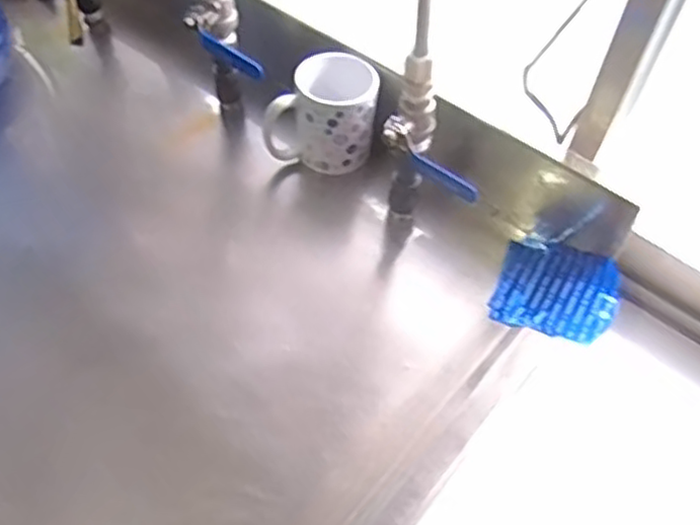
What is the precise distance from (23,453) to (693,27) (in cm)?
82.3

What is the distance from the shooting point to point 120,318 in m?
0.631

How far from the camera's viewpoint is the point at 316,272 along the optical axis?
68.6 centimetres

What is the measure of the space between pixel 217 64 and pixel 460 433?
46.1 centimetres

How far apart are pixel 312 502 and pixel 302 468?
1.12 inches

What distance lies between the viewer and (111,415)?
22.96 inches

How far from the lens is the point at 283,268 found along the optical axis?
680mm

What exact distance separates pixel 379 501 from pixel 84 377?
0.883 feet

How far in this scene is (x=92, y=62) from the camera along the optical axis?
93.2 cm

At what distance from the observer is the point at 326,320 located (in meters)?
0.649

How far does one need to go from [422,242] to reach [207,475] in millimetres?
469

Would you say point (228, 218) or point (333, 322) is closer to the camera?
point (333, 322)

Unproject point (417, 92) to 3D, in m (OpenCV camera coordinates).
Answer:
(0.056, -0.140, 0.582)

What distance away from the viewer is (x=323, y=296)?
66.7cm

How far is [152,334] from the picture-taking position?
61.9cm

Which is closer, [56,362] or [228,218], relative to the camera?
[56,362]

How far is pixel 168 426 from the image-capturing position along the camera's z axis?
58.4 centimetres

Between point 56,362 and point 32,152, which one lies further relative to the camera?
point 32,152

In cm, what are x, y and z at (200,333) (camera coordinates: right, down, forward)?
(-13.5, 6.4, 62.6)

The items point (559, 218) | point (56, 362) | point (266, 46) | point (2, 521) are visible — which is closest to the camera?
point (2, 521)

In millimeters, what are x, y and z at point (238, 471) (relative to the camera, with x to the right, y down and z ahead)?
(-90, 169, 565)

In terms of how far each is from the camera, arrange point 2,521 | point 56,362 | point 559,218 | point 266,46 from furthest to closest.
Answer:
1. point 266,46
2. point 559,218
3. point 56,362
4. point 2,521

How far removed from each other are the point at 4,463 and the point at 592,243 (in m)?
0.551
